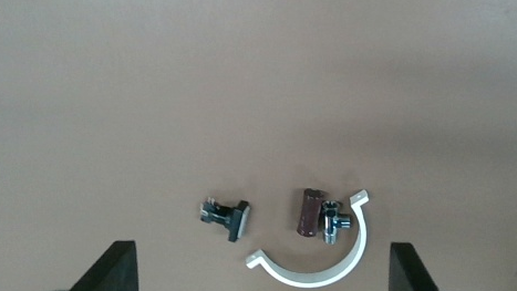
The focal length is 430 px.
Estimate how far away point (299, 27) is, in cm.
56.2
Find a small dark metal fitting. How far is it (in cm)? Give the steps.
Pixel: (231, 216)
Edge pixels: (201, 218), (245, 221)
Size in pixels = √((245 - 201)² + (221 - 218)²) = 44 px
Real size ≈ 6.3 cm
Depth = focal length × real size / size in pixels = 430 × 6.3 / 44 = 61.6 cm
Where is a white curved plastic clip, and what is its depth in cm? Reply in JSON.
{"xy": [295, 279], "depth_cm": 62.1}
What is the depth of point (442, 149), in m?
0.598
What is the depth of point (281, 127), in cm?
59.1
